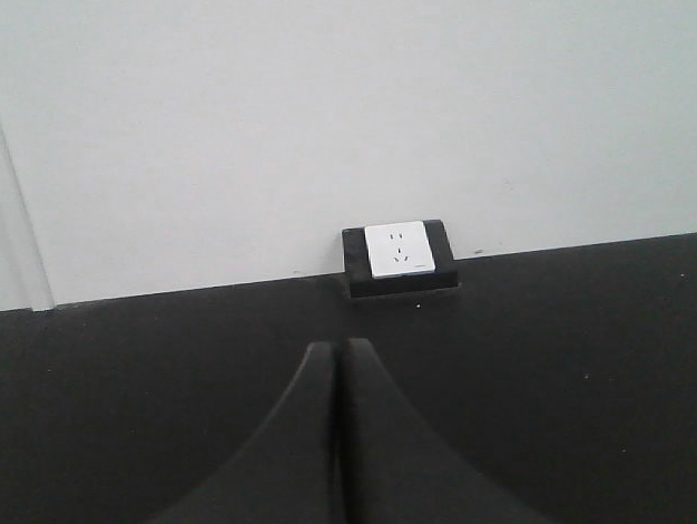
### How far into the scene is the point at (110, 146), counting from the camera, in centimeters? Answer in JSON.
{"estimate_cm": 70.9}

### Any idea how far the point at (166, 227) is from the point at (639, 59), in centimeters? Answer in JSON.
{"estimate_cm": 68.5}

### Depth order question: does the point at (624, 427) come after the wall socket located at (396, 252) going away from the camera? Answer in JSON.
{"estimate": false}

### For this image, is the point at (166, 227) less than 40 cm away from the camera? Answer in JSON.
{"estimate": false}

